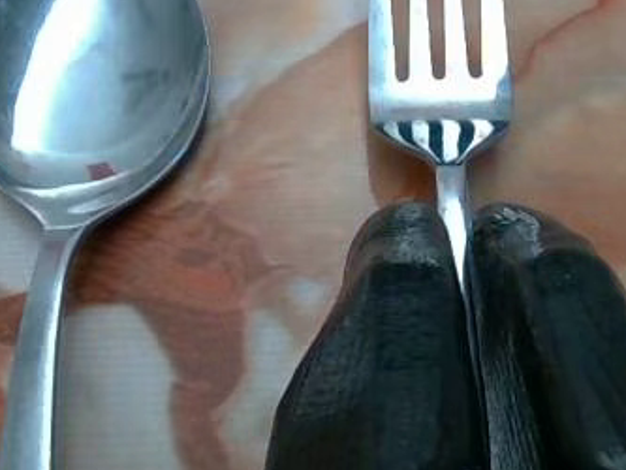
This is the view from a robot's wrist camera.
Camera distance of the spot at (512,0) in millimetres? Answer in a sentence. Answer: The distance from the camera to the spot at (512,0) is 150 millimeters.
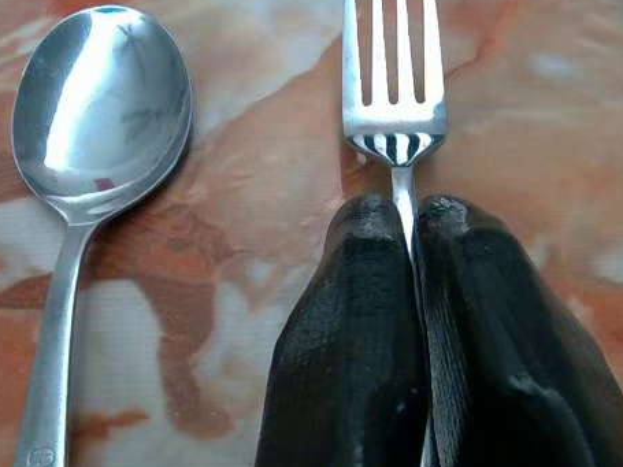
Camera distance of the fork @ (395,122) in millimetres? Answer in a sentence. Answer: The distance from the camera to the fork @ (395,122) is 134 millimeters.
